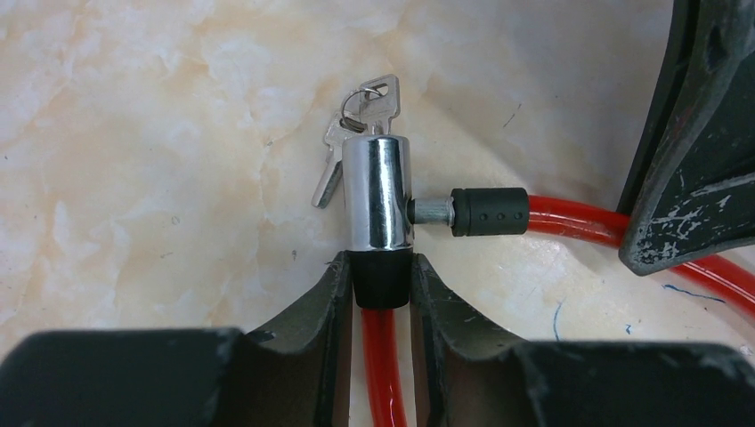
gripper aperture needed for the chrome cylinder at (376, 153)?
(A) 3.5 centimetres (B) 2.3 centimetres
=> B
What is the maximum extent of the chrome cylinder at (376, 153)?
(A) 2.2 centimetres (B) 1.3 centimetres (C) 3.9 centimetres (D) 0.7 centimetres
=> C
How far apart are the chrome cylinder at (376, 153) and the small key at (334, 173) in real space, point to point?
(A) 3.0 centimetres (B) 5.1 centimetres
=> A
The small key at (334, 173) — depth?
(A) 9.9 centimetres (B) 6.3 centimetres (C) 15.4 centimetres
=> C
